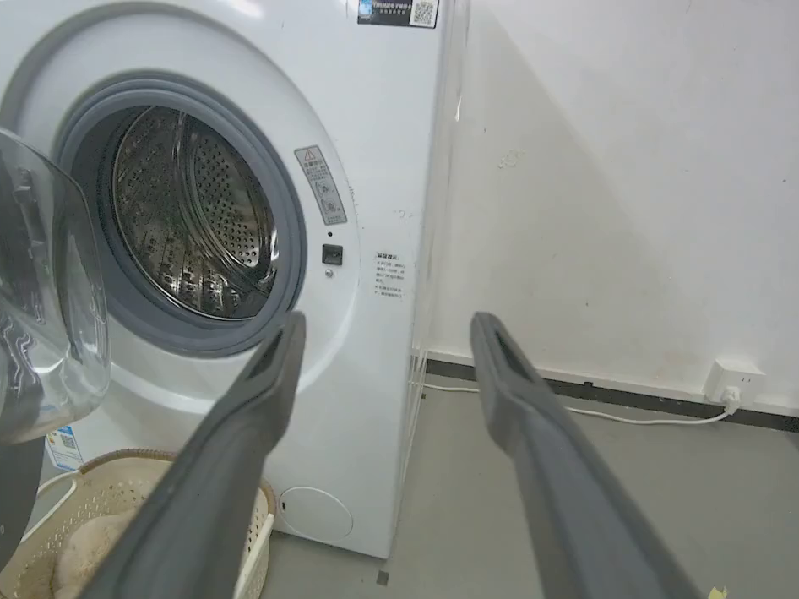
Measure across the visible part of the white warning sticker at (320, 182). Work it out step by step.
Actual span ≈ 8.0 cm
Edges: (306, 148), (338, 223)
Span in pixels = √((338 - 306)² + (223 - 148)²) = 82 px
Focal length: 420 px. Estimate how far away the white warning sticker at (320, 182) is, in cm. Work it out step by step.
Distance = focal length × actual span / span in pixels = 420 × 8.0 / 82 = 41.0 cm
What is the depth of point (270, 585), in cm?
59.1
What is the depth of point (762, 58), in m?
0.688
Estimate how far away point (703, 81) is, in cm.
72.3
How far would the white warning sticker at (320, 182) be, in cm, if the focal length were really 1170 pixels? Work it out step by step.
Distance = focal length × actual span / span in pixels = 1170 × 8.0 / 82 = 114.1 cm
